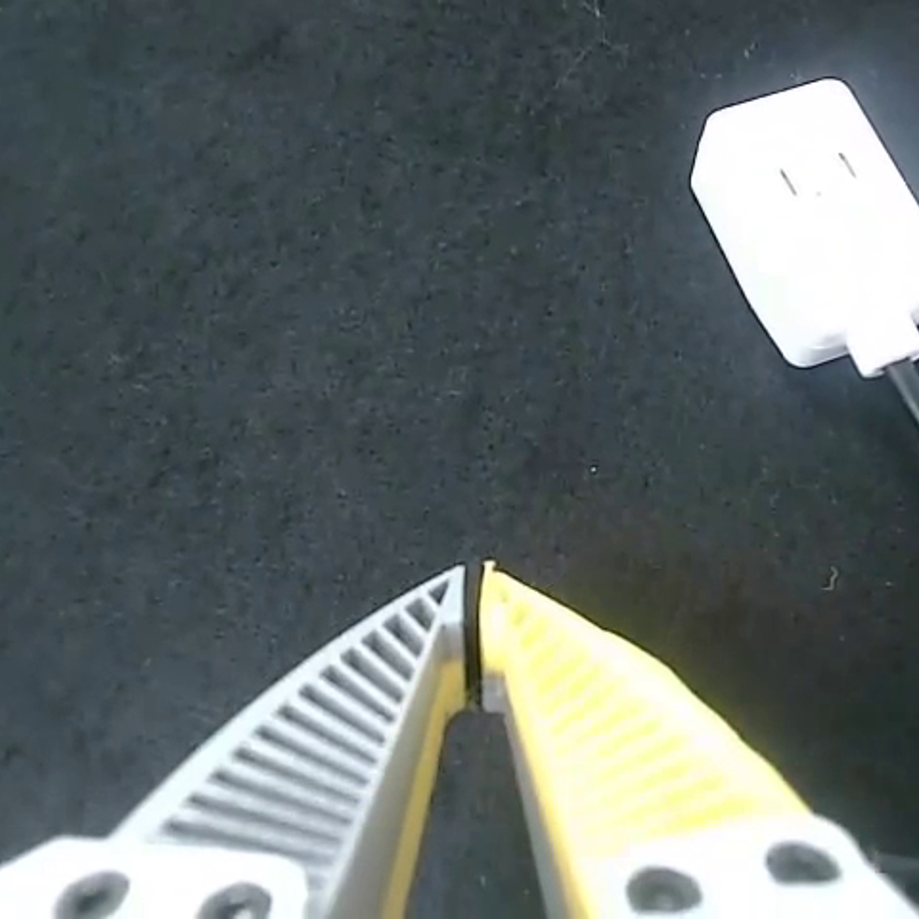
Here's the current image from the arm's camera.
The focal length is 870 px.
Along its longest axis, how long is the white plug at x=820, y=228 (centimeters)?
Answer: Probably 5.5 cm.
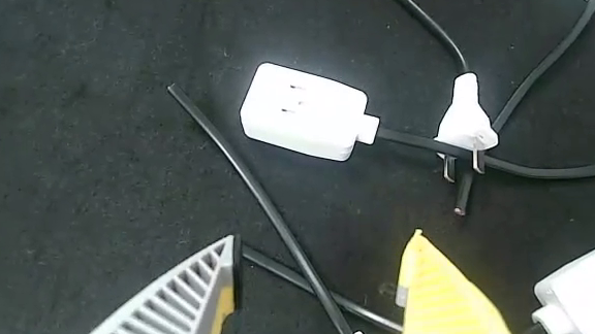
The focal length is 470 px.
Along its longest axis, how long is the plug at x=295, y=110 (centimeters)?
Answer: Probably 5.6 cm.
